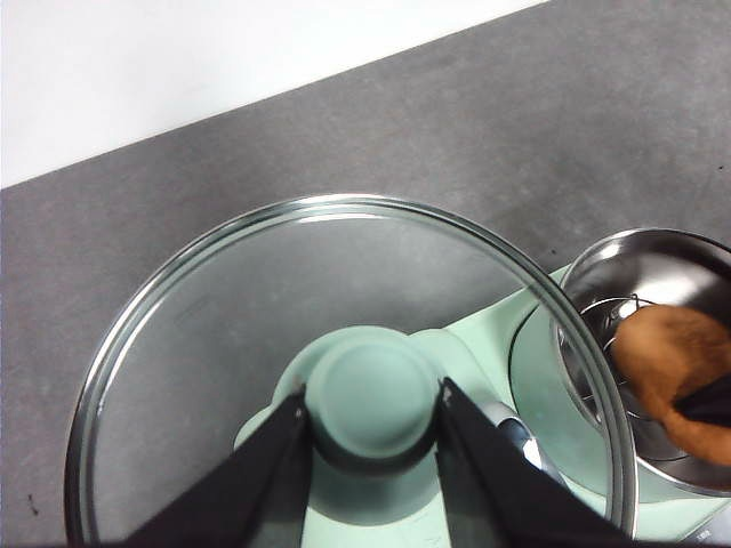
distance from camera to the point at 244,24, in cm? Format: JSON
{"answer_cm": 45.9}

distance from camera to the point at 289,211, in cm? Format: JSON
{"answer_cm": 17.5}

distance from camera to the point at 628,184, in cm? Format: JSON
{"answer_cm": 52.0}

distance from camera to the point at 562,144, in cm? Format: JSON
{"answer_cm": 53.7}

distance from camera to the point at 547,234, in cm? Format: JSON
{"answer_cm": 48.8}

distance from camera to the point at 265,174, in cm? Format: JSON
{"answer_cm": 50.4}

